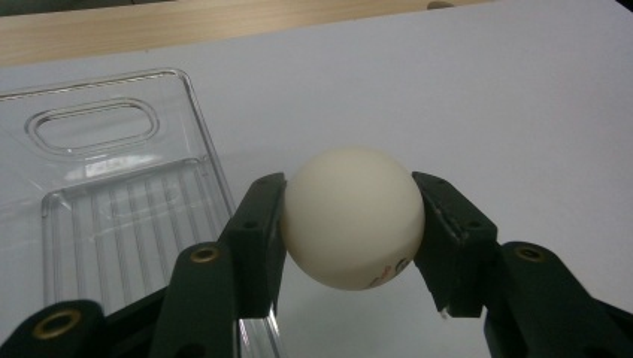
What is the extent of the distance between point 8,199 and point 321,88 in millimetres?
219

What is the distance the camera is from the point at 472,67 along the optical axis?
32.0cm

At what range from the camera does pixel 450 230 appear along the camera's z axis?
64 mm

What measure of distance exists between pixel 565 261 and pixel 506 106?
0.146m

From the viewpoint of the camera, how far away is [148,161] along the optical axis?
0.697ft

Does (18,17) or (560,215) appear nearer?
(560,215)

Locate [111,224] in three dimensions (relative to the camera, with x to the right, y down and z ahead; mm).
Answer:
(-120, 27, 188)

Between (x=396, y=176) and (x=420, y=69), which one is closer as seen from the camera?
(x=396, y=176)

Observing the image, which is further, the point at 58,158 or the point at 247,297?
the point at 58,158

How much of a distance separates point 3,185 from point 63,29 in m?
0.195

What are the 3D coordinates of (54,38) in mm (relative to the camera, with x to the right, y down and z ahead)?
(-235, -127, 288)

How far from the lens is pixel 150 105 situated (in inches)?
6.77

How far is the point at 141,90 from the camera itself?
6.38 inches

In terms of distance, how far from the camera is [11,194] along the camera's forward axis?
0.595 ft

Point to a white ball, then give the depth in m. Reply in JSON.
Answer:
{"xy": [351, 217], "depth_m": 0.069}

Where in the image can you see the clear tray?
(112,196)

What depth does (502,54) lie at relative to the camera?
34.0cm

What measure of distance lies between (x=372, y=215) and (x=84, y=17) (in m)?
0.372

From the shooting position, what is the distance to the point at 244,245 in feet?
0.223
